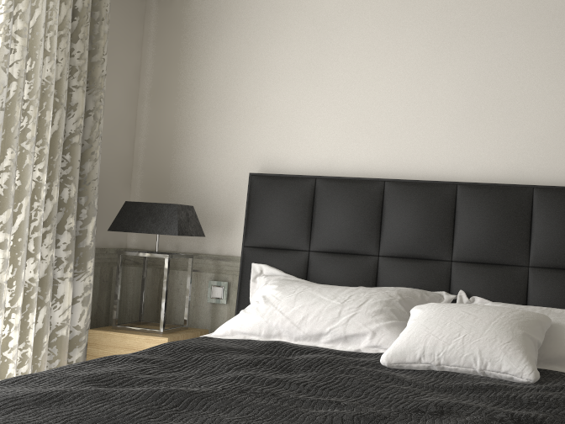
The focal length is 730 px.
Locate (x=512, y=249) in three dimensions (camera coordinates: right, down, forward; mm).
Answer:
(1171, 192, 3639)

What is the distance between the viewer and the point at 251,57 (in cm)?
441

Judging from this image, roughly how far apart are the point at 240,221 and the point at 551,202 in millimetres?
1785

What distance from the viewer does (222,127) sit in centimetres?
446

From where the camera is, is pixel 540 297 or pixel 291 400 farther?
pixel 540 297

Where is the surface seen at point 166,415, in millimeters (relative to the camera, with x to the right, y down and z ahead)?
(-307, 548, 2049)

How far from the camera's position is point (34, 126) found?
3694 millimetres

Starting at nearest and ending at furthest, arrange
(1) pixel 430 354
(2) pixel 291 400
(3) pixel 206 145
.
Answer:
1. (2) pixel 291 400
2. (1) pixel 430 354
3. (3) pixel 206 145

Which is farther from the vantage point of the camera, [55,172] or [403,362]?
[55,172]

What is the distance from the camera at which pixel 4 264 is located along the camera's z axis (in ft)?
11.8

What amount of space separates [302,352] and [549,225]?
1423 millimetres

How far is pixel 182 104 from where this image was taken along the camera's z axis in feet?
15.0

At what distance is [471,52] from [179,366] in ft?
7.50

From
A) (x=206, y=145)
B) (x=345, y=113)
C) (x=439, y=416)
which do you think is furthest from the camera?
(x=206, y=145)

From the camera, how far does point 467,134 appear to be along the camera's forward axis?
153 inches

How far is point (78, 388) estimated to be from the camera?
2300mm

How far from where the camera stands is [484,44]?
3883 millimetres

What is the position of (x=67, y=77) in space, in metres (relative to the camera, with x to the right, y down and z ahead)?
(-1.07, -0.68, 3.89)

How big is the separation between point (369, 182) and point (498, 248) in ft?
2.60

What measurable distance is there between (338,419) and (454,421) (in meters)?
0.33

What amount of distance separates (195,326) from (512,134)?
2147mm

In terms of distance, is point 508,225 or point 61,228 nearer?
point 508,225

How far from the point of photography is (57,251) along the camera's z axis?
3.94 metres
